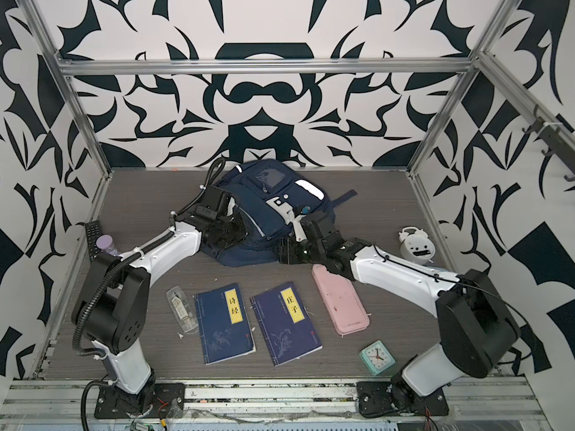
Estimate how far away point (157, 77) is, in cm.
100.1
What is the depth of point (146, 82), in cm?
101.6
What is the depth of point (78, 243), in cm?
109.1
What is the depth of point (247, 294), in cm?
91.8
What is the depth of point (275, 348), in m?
0.827
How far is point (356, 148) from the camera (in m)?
1.228
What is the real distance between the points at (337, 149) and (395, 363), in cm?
74.4
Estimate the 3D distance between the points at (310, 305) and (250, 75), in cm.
70.0
